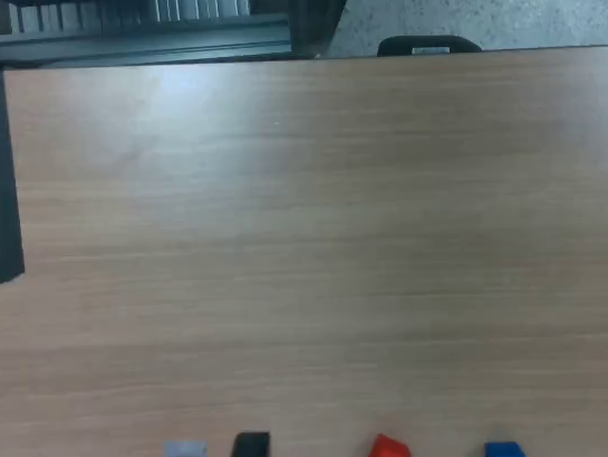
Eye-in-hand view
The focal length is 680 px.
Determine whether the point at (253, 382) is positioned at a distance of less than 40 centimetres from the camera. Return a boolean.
false

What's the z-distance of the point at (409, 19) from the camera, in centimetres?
roughly 119.2 centimetres

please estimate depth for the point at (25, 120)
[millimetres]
roughly 511 millimetres

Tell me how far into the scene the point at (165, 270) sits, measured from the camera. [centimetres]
roughly 52.8 centimetres

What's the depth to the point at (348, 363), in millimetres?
roughly 540 millimetres

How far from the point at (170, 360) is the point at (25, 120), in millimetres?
roughly 210 millimetres

